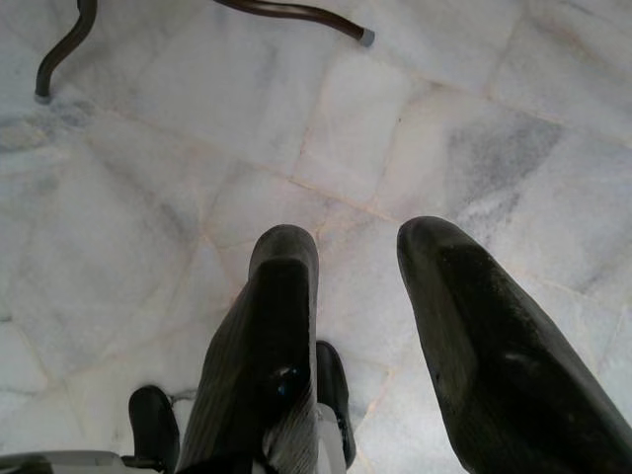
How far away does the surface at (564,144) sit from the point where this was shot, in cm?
66 cm
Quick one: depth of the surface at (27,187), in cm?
76 cm
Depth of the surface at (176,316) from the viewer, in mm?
684 mm
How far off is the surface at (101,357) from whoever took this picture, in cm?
69 cm
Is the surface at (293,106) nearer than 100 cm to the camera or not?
yep
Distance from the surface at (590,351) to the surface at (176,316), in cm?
68 cm
